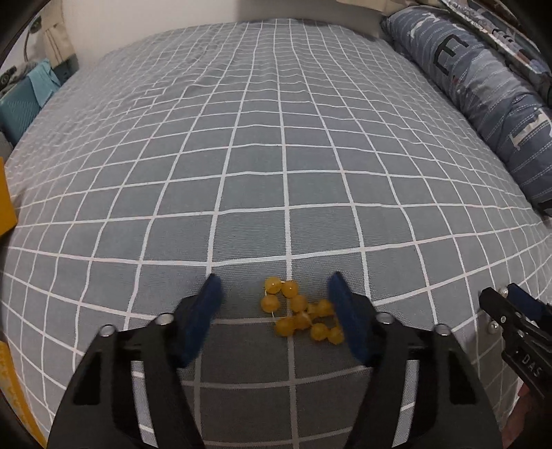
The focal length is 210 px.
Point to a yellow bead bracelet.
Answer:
(301, 315)

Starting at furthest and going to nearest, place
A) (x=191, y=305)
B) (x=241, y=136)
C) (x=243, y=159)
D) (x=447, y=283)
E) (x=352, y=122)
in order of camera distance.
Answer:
(x=352, y=122)
(x=241, y=136)
(x=243, y=159)
(x=447, y=283)
(x=191, y=305)

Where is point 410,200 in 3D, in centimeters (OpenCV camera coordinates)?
(12.2, -2.4, 16.0)

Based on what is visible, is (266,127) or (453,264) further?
(266,127)

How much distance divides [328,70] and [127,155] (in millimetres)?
405

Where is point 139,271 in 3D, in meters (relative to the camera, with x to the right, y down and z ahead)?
(-0.088, 0.029, 0.116)

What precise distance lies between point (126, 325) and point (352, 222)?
0.166m

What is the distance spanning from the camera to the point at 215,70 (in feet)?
1.039

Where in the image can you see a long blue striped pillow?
(483, 97)

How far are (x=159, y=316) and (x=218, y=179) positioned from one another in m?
0.117

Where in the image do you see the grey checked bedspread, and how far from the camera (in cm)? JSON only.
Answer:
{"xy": [276, 155], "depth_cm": 18.1}

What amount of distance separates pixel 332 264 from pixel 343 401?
0.275ft

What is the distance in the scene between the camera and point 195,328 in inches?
2.88

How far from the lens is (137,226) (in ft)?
0.443

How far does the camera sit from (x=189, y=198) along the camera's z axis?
15.0 centimetres

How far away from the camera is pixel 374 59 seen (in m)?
0.424

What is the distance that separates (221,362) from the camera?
9.2cm

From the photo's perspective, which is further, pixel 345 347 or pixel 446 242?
pixel 446 242

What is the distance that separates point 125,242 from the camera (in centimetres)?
12.7

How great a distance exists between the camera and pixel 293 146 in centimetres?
19.0
